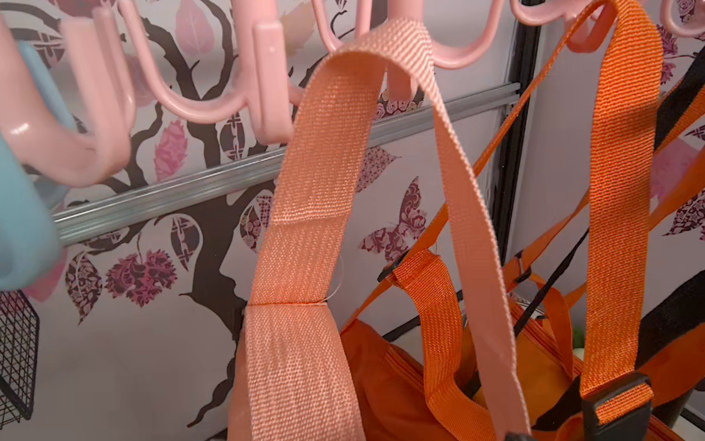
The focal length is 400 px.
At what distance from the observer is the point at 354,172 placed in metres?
0.16

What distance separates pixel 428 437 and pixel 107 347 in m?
0.45

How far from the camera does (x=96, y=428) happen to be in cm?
57.2

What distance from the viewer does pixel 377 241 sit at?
0.77 m

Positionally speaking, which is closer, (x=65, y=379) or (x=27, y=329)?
(x=27, y=329)

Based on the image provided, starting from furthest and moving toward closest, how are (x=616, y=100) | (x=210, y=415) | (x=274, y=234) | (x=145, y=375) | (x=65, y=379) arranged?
1. (x=210, y=415)
2. (x=145, y=375)
3. (x=65, y=379)
4. (x=616, y=100)
5. (x=274, y=234)

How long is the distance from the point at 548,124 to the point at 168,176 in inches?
27.56

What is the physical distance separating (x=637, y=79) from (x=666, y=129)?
6.1 cm

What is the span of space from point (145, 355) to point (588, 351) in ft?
1.91

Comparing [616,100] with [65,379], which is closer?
[616,100]

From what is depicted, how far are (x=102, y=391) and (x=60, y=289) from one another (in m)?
0.16

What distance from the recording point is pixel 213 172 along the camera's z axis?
0.53m

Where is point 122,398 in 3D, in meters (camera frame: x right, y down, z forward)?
(-0.340, 0.249, 0.582)

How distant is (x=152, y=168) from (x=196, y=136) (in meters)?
0.07

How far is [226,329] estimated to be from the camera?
0.65 meters

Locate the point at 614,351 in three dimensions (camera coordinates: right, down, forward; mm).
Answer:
(152, 72, 222)

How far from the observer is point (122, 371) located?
56.9cm

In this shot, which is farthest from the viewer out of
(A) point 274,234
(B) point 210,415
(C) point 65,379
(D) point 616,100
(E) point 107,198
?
(B) point 210,415

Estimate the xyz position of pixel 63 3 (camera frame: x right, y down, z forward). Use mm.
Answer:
(-277, -193, 396)

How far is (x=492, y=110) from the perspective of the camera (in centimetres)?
81.0

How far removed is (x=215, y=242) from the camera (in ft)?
1.92

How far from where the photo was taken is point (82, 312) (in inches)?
20.22
